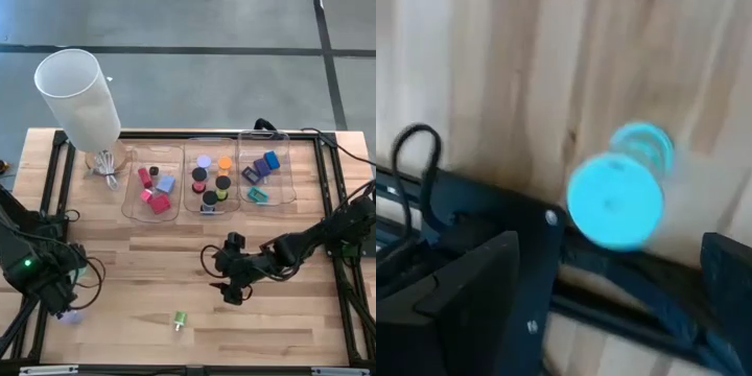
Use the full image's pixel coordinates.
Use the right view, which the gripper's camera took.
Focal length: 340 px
- I want to know how far the teal cap at column 617, row 200 is from the camera. A rough figure will do.
- 15 centimetres.
- gripper aperture needed for the teal cap at column 617, row 200? A rough figure will do.
- 4 centimetres.
